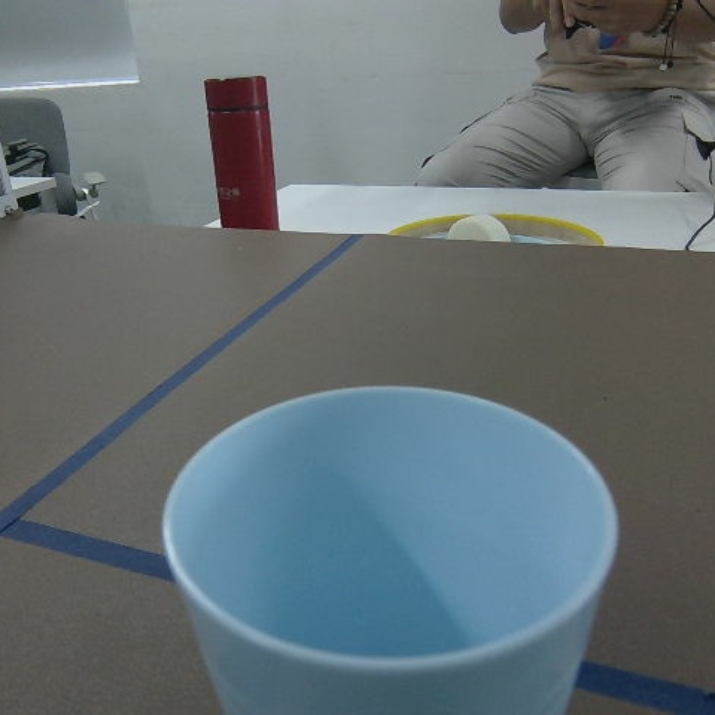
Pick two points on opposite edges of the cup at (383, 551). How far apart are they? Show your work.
Physical span ~ 7.1 cm
Endpoints: (167, 551), (614, 551)
Apparent span = 614 - 167 = 447 px
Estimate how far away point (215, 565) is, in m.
0.14
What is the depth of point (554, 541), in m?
0.14
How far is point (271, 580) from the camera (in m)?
0.15
